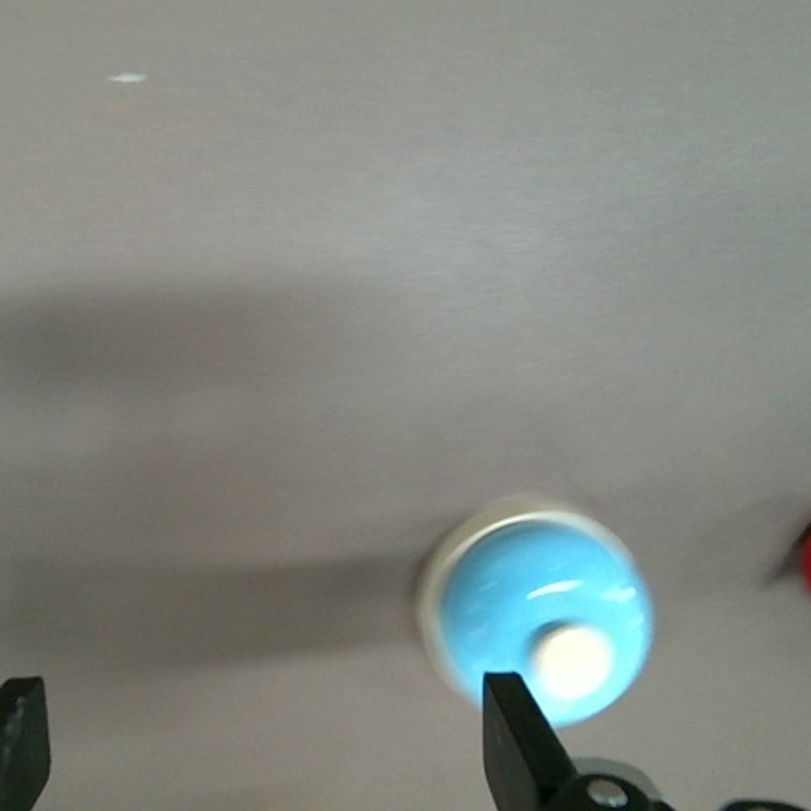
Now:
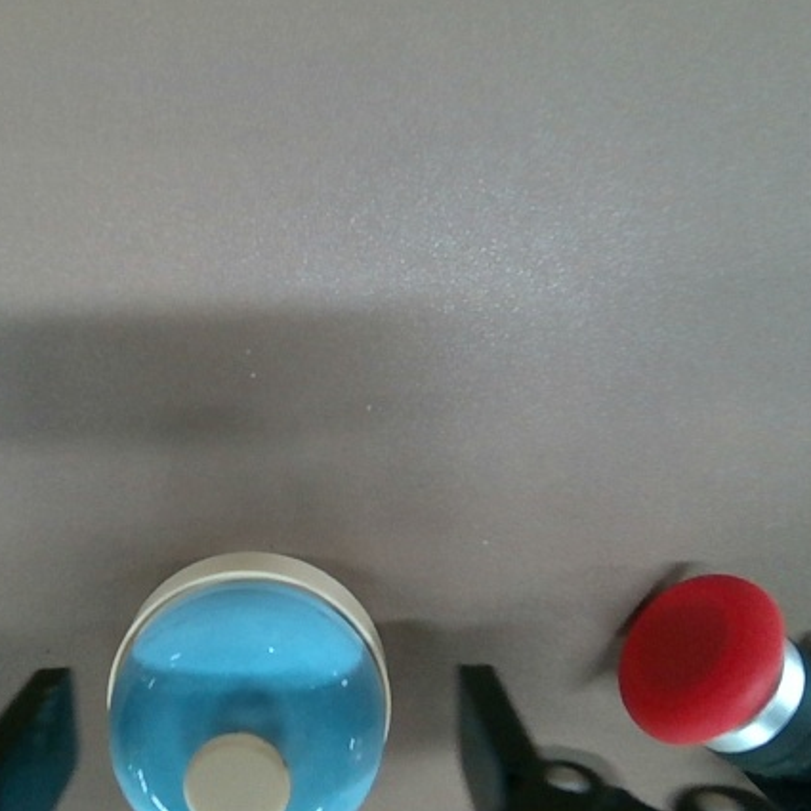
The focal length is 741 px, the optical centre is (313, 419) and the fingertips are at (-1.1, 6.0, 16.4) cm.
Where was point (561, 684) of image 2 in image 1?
[755, 582]
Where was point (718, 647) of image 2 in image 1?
out of view
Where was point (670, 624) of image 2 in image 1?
out of view
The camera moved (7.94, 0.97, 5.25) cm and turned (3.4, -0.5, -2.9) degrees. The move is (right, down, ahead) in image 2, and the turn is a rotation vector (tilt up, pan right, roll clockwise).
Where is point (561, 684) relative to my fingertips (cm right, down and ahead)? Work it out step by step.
In image 1: (755, 582)
Lens distortion: small
With the camera's turn undone = (755, 582) rotated by (-3.4, 0.5, 2.9) degrees = (761, 653)
Shift in x = 761 - 561 = 200 px
Pixels from centre = 761 - 313 = 448 px
Depth = (focal length * move right - pixels from centre * move ahead) / shift = (741 * 7.94 - 448 * 5.25) / 200 = (5883.54 - 2352) / 200 = 3531.54 / 200 = 17.7 cm
Right of the camera = (x - centre x) * depth / focal length = (561 - 313) * 17.7 / 741 = 5.9 cm
Down from the camera = (y - centre y) * depth / focal length = (684 - 419) * 17.7 / 741 = 6.3 cm
Offset = (right, down, depth) - fingertips = (5.9, 6.3, 17.7) - (-1.1, 6.0, 16.4) = (7.0, 0.3, 1.3) cm
Would closing now pinch that exact spot? no
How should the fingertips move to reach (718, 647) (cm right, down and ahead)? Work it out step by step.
In image 1: out of view, so can't triangulate
Depth: about 14.7 cm
Right of the camera = (x - centre x) * depth / focal length = (718 - 313) * 14.7 / 741 = 8.0 cm
Down from the camera = (y - centre y) * depth / focal length = (647 - 419) * 14.7 / 741 = 4.5 cm
Offset = (right, down, depth) - fingertips = (8.0, 4.5, 14.7) - (-1.1, 6.0, 16.4) = (9.1, -1.5, -1.7) cm
Would closing now pinch that exact spot? no
